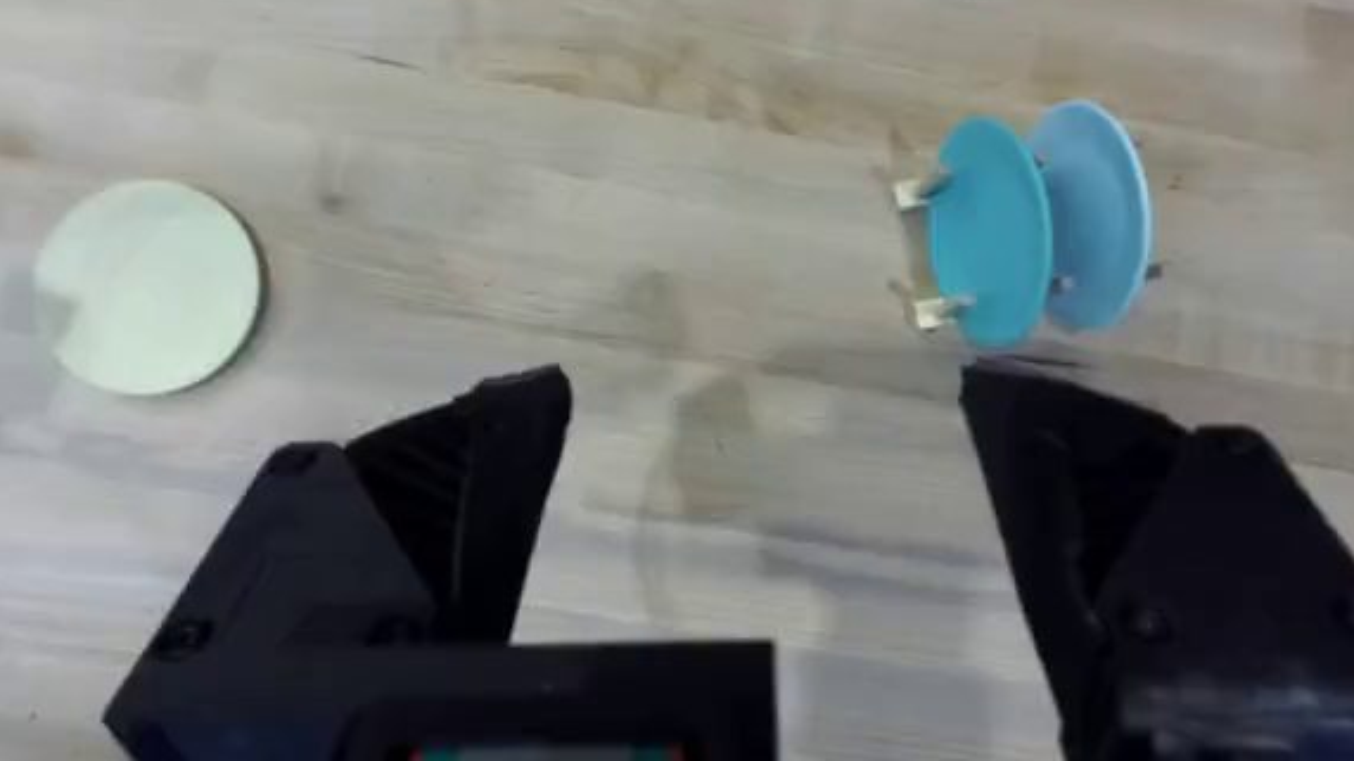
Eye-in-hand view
[request] Determine whether the cream plate at (148, 285) is narrower than 200 millimeters. Answer yes or no.
[reply] yes
